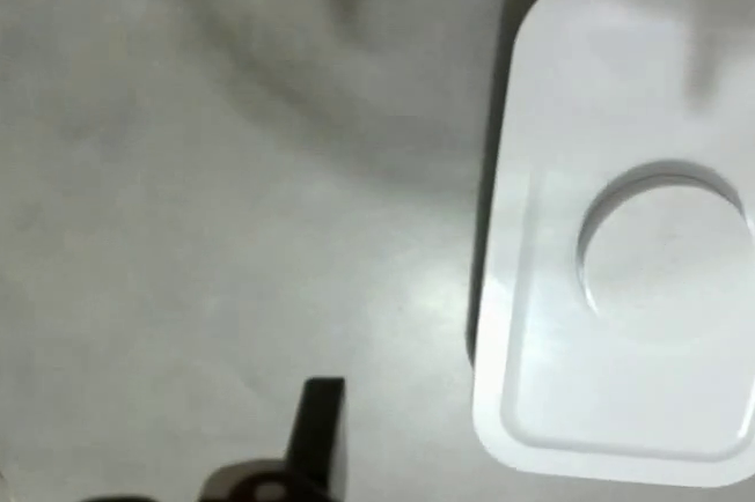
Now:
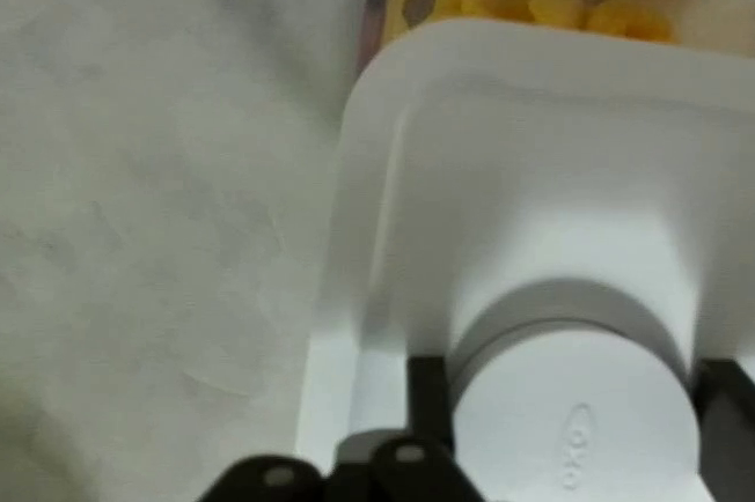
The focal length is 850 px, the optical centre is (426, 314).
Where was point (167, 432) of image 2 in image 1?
out of view
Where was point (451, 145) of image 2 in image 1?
out of view
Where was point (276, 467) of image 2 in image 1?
on the gripper
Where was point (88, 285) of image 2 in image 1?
out of view
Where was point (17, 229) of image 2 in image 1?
out of view
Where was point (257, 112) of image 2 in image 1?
out of view
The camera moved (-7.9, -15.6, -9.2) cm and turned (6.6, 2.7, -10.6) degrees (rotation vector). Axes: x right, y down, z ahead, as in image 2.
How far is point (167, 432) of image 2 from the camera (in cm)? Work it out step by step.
Match in image 1: out of view, so can't triangulate
Estimated depth ~ 37.0 cm
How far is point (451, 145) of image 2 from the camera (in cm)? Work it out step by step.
Match in image 1: out of view, so can't triangulate
Estimated depth ~ 17.2 cm
